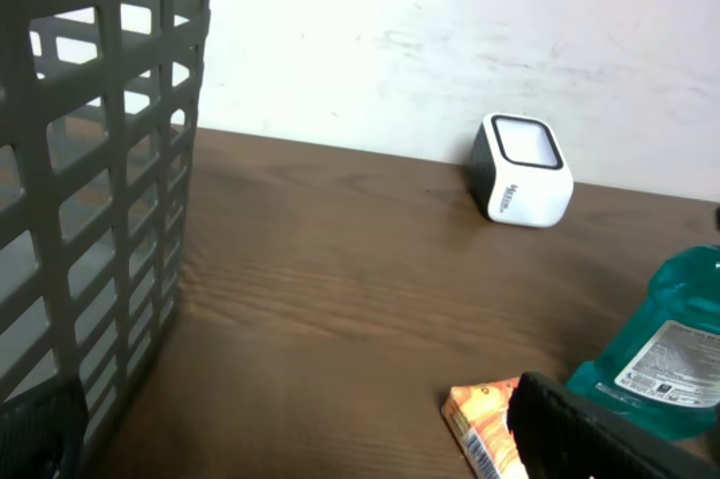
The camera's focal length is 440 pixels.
the bottle near (653, 378) camera range (mm): 253
the bottle near (653, 378) left-right offset (mm): right by 209
